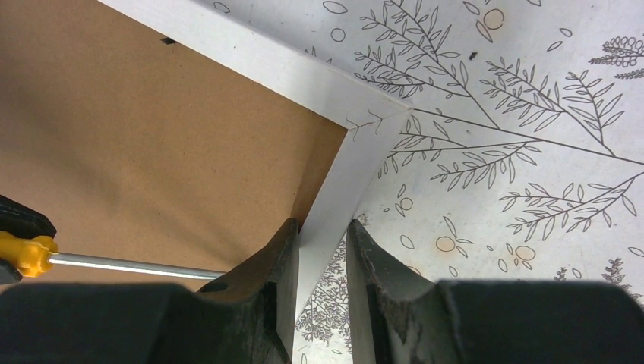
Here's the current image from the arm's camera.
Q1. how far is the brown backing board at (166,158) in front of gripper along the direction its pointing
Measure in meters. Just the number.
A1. 0.032

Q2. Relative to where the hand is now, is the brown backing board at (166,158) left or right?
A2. left

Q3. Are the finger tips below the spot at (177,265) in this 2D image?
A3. no

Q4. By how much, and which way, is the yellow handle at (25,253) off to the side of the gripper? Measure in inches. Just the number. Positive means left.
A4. +4.8

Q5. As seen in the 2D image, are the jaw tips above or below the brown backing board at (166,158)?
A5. below

